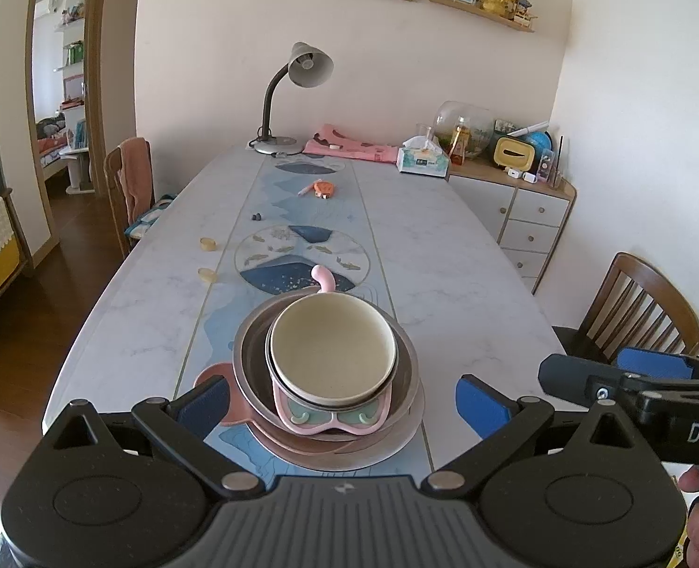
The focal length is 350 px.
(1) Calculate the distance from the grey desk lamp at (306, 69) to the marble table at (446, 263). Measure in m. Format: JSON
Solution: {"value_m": 0.772}
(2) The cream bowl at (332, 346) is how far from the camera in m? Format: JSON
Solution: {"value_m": 0.328}
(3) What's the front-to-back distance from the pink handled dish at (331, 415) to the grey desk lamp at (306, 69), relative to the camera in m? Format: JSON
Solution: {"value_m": 0.673}
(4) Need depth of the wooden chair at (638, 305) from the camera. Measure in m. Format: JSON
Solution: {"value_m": 0.884}
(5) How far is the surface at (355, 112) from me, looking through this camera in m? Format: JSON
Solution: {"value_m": 1.339}
